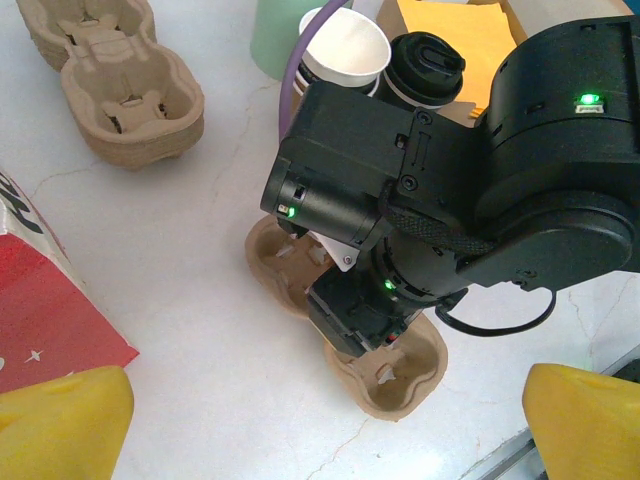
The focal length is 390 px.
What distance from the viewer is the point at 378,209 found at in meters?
0.179

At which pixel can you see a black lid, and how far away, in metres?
(427, 65), 0.393 metres

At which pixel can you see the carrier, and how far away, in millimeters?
(395,370), 381 millimeters

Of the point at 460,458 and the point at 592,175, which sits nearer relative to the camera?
the point at 592,175

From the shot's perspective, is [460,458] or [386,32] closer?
[460,458]

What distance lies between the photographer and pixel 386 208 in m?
0.160

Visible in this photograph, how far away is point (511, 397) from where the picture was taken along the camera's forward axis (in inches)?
16.11

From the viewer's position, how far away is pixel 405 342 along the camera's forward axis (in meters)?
0.383

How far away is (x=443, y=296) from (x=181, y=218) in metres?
0.273

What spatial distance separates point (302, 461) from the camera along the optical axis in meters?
0.334

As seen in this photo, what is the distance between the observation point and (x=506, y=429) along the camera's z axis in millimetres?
394

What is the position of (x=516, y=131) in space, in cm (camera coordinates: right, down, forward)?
(6.6, -3.6, 13.2)

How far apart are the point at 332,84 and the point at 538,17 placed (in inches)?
27.33

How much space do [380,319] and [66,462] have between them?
213mm

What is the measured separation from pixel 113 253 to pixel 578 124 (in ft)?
1.191

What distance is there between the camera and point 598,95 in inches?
4.71

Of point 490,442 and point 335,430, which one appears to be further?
point 490,442

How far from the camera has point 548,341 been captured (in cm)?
44.9

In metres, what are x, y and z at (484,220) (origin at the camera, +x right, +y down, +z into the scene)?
(0.060, -0.007, 0.143)
